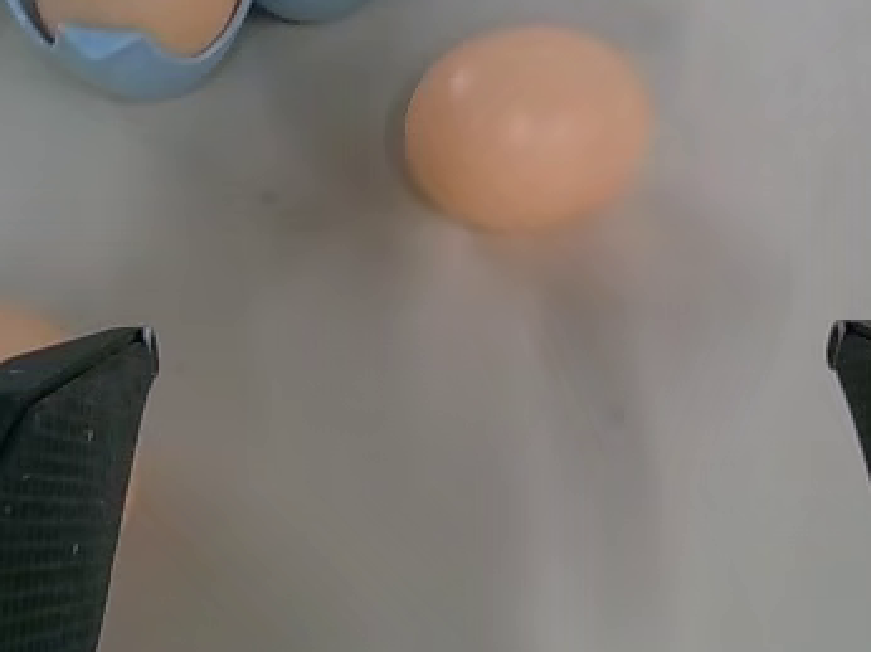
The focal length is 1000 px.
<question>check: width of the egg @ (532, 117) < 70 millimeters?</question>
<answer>yes</answer>
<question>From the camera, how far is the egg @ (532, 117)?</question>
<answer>181 millimeters</answer>
